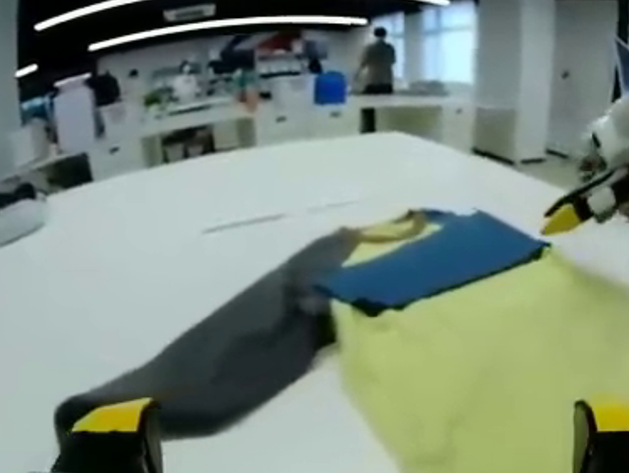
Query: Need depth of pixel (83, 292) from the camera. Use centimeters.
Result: 40.8 cm
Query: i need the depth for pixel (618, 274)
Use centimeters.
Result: 34.4 cm
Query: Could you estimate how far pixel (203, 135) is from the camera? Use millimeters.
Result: 4443 mm
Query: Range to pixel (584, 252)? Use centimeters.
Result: 40.7 cm
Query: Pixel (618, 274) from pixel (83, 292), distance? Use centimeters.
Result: 72.4 cm
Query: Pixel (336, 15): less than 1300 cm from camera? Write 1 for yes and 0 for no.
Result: 1
